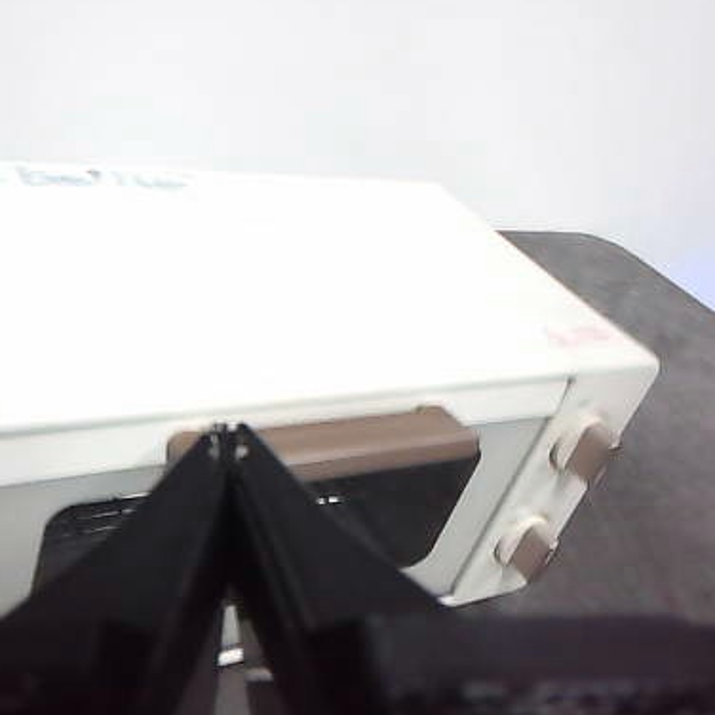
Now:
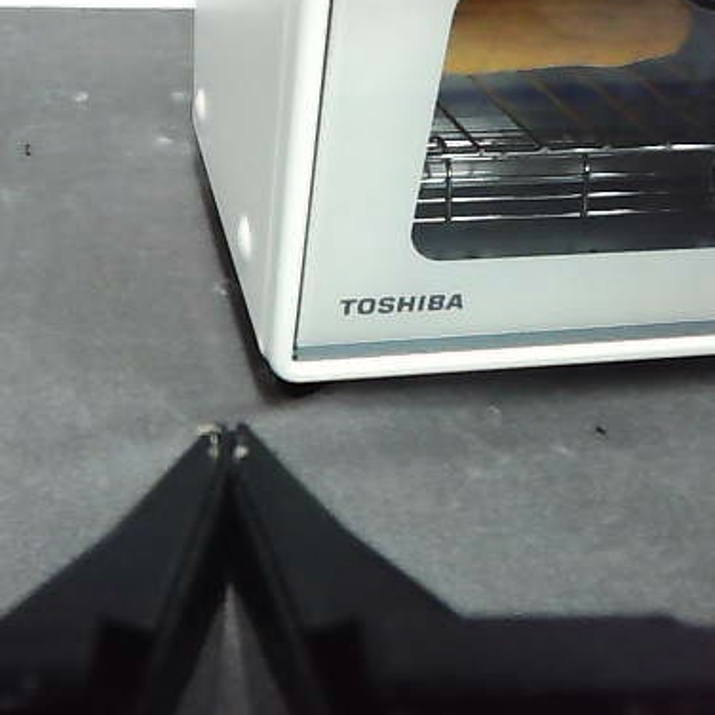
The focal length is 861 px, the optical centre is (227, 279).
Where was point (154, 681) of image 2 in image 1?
on the gripper
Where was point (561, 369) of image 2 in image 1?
hidden
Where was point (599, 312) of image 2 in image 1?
hidden
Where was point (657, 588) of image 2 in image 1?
out of view
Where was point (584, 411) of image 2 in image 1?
hidden
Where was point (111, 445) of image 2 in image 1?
out of view
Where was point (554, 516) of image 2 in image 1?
out of view
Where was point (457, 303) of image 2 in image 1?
hidden
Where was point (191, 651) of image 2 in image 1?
on the gripper
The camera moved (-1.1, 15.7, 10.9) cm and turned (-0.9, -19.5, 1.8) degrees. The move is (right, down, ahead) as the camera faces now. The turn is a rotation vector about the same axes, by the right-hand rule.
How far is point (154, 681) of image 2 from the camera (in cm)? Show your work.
Match in image 1: it moves with the camera, so can't triangulate
Depth by eye ≈ 7.3 cm
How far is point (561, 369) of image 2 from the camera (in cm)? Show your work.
Match in image 1: hidden, so can't triangulate
Depth by eye ≈ 33.4 cm
